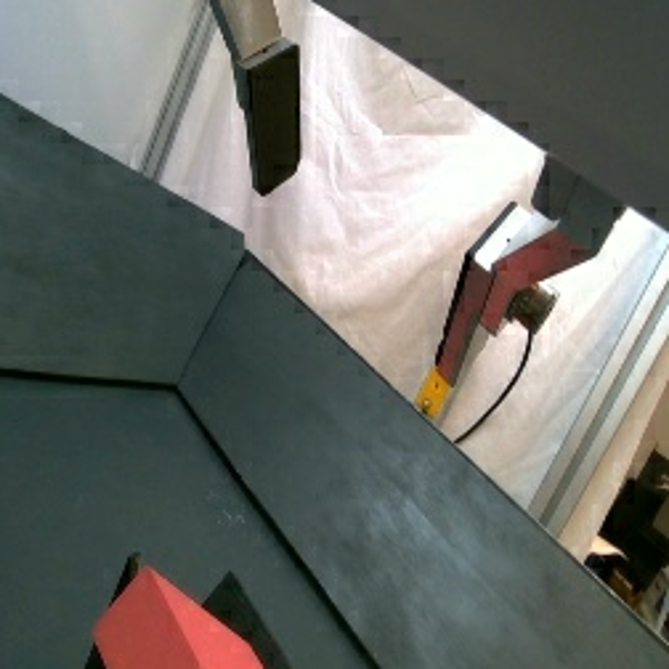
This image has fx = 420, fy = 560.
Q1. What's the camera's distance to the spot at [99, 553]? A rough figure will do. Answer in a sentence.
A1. Relative to the camera, the spot at [99, 553] sits at a depth of 302 mm.

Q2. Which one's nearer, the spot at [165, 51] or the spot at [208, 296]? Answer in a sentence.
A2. Between the spot at [165, 51] and the spot at [208, 296], the one that comes first in depth is the spot at [208, 296].

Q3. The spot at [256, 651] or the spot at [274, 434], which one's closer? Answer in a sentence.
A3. Between the spot at [274, 434] and the spot at [256, 651], the one more in the foreground is the spot at [256, 651].

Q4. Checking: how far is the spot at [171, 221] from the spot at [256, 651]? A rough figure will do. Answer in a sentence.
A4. From the spot at [171, 221] to the spot at [256, 651] it is 429 mm.

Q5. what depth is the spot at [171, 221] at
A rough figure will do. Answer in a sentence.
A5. Measured from the camera, the spot at [171, 221] is 561 mm away.

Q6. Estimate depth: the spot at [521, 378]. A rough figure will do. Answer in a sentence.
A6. Judging by eye, the spot at [521, 378] is 559 mm from the camera.

